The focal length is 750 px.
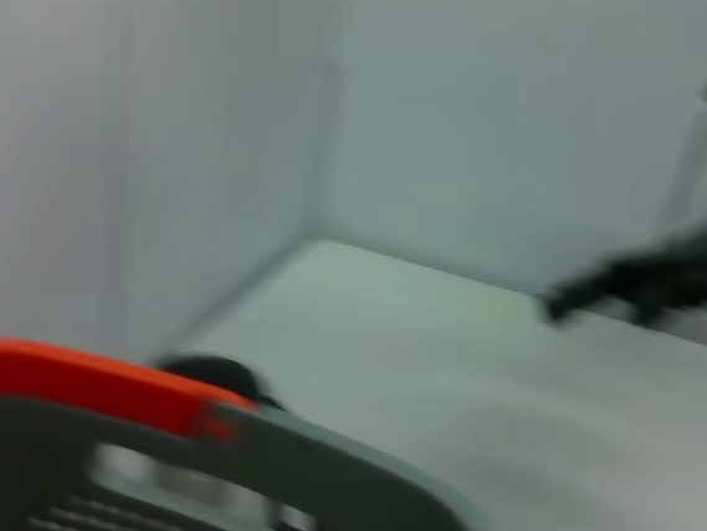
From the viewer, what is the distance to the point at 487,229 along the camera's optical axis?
0.865 m

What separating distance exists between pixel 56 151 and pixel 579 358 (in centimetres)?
51.7

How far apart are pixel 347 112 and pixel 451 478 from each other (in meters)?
0.456

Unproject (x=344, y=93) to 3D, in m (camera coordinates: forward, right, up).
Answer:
(0.861, -0.010, 0.194)

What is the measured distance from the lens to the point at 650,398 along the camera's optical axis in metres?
0.698

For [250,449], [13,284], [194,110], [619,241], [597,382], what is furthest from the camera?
[619,241]

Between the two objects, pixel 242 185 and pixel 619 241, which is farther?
pixel 619 241

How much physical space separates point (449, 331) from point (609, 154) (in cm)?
24.8

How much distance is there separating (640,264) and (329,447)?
23.4 centimetres

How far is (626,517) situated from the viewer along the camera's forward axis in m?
0.556

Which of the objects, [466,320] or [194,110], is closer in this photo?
[194,110]

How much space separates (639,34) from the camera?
0.739 meters

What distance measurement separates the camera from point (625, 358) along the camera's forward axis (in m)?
0.756

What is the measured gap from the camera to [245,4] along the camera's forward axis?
619 millimetres

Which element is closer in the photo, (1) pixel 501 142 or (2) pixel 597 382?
(2) pixel 597 382

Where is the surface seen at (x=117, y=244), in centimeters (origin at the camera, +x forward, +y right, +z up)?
(55.4, -17.2, 1.5)

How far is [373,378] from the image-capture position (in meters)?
0.671

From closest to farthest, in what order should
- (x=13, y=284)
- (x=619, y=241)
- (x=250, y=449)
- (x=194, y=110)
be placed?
(x=250, y=449), (x=13, y=284), (x=194, y=110), (x=619, y=241)

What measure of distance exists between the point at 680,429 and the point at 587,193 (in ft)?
0.883

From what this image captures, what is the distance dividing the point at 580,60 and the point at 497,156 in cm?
12.7

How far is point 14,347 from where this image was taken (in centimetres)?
32.6

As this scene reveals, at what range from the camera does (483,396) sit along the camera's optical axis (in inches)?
26.39

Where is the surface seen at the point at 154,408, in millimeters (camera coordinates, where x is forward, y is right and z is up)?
(320, -84, -60)
